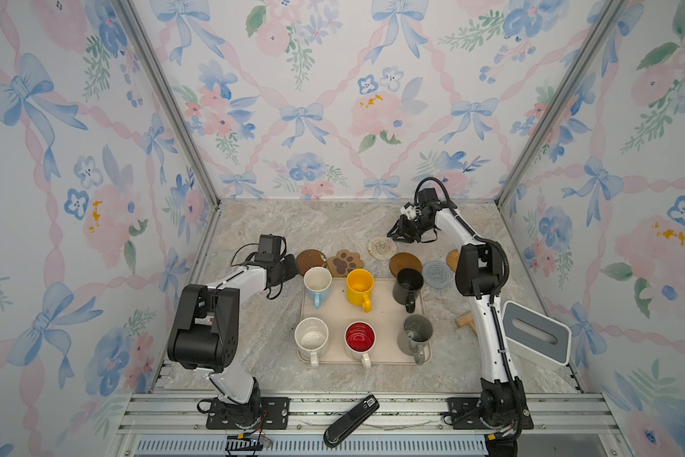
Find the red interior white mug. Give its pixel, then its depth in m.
(360, 336), 0.866 m
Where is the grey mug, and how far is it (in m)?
(415, 331), 0.872 m
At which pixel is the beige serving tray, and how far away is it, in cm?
(338, 310), 94.0 cm
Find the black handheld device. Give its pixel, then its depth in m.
(369, 404), 0.736 m
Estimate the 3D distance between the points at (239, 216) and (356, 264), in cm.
50.9
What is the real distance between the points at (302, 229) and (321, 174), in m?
0.229
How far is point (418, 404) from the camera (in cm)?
77.3
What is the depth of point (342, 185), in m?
1.215
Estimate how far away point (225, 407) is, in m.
0.651
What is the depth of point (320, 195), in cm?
125.1
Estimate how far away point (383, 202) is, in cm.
123.0
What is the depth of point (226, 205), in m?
1.223
